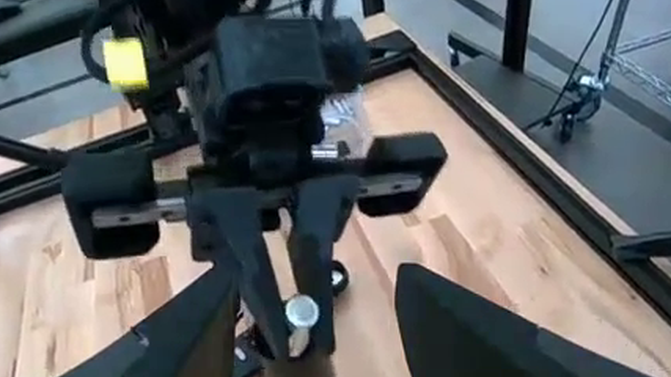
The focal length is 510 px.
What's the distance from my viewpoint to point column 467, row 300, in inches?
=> Around 3.5 inches.
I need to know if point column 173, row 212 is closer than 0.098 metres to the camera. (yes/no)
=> no
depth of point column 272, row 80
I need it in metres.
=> The depth is 0.213 metres.
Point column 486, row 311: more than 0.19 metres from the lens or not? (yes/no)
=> no
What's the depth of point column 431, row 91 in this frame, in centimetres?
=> Roughly 71.9 centimetres from the viewpoint.
